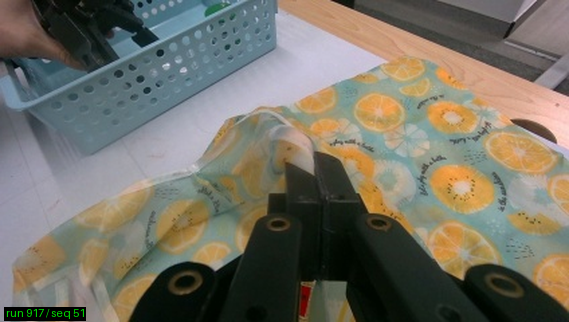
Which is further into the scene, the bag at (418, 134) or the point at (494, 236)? The bag at (418, 134).
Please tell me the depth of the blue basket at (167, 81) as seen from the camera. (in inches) 12.4 in.
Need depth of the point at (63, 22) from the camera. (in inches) 10.6 in.
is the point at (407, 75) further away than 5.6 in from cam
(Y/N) Y.
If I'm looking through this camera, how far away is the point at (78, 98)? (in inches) 10.5 in.
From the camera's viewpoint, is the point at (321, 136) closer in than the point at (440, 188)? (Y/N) N.
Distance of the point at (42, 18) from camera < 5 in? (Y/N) N.
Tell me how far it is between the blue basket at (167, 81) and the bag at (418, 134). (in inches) 10.4 in.
